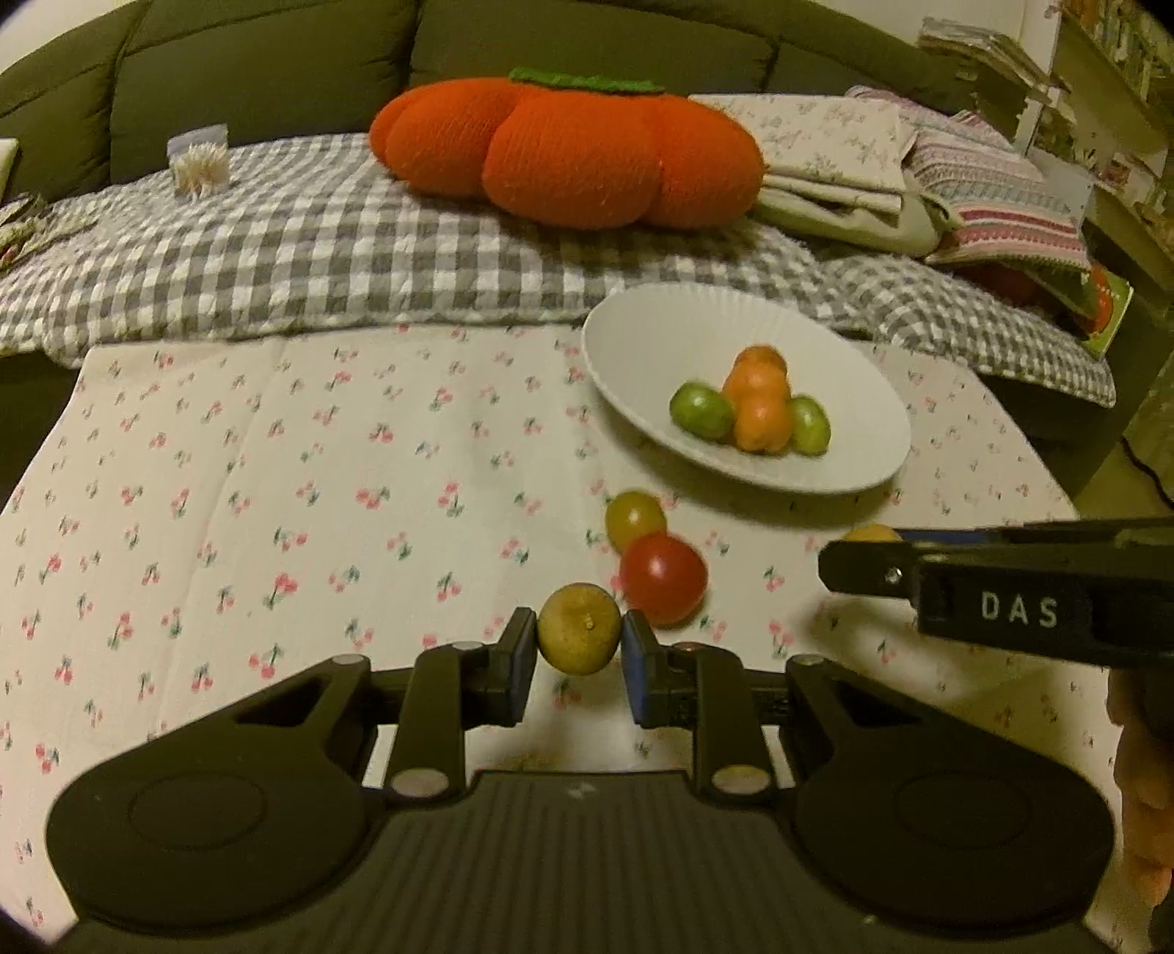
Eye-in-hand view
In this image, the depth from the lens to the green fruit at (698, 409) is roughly 27.6 cm.
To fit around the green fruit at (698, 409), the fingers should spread 3.5 cm.
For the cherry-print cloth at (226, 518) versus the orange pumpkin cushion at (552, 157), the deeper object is the orange pumpkin cushion.
